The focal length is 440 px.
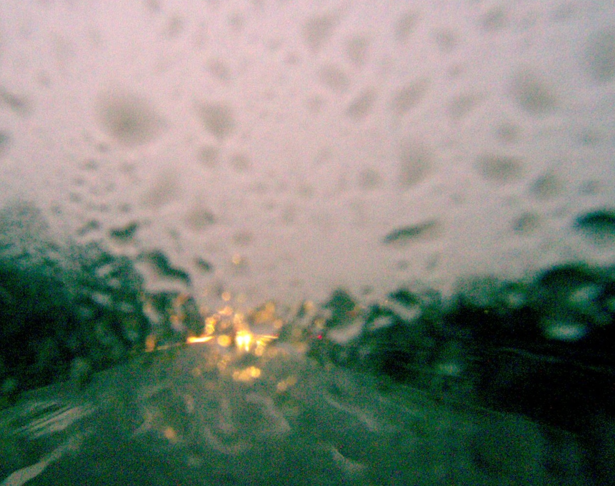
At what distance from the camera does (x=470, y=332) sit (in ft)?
131

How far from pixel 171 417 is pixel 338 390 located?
5909mm

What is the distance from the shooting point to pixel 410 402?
1084 cm

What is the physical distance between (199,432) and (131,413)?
2794 millimetres

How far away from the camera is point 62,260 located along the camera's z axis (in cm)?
7338

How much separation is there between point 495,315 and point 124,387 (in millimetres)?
32230

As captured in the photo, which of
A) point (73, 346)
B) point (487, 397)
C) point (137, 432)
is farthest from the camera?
point (73, 346)

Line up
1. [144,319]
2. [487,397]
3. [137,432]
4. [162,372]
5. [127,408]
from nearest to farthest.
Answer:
[137,432] → [127,408] → [487,397] → [162,372] → [144,319]

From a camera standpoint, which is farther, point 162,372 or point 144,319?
point 144,319

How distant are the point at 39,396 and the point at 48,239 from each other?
5338 cm

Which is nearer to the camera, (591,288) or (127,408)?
(127,408)

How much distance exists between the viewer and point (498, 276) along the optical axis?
44.2 meters

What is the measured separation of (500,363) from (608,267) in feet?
75.8

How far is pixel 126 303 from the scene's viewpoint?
56.9 meters

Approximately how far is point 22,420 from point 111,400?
2739mm

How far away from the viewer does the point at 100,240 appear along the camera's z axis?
65.8 metres

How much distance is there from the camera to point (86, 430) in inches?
276

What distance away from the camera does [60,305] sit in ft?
128

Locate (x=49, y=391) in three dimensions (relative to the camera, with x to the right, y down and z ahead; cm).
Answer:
(-867, 482, 1296)

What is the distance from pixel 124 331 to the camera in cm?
5472

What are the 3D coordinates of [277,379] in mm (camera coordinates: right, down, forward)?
(-1118, 5072, 16189)

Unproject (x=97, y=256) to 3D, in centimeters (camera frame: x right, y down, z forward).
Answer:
(-3153, 138, 6266)

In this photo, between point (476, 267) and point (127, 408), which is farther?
point (476, 267)
